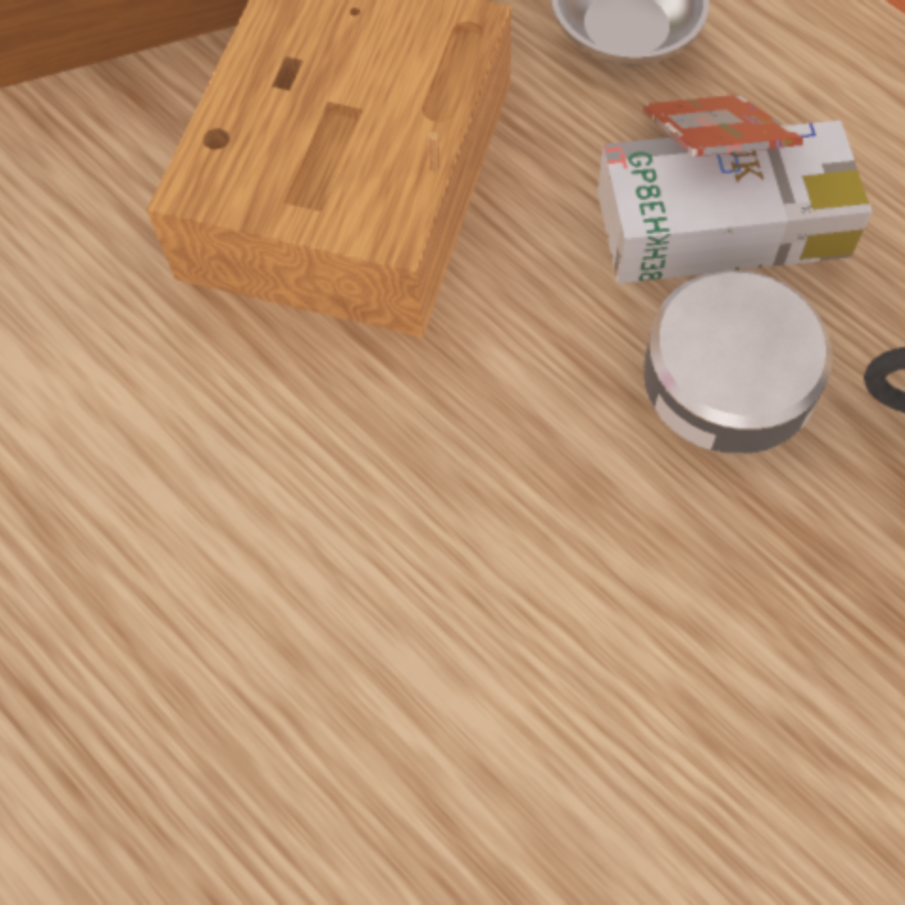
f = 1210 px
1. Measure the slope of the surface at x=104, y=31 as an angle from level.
Approximately 90 deg
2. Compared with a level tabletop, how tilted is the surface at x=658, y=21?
Approximately 1 deg
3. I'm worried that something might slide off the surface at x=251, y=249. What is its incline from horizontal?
Approximately 90 deg
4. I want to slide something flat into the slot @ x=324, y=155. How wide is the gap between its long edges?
Approximately 0.7 inches
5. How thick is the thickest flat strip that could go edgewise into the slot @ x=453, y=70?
Approximately 0.6 inches
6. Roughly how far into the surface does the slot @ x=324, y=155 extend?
Approximately 0.3 inches
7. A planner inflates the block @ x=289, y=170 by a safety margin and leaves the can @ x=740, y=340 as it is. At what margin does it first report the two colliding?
Approximately 4.2 inches
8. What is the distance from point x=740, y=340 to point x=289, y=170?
Approximately 8.8 inches
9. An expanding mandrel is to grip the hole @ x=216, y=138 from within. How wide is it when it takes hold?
Approximately 0.5 inches
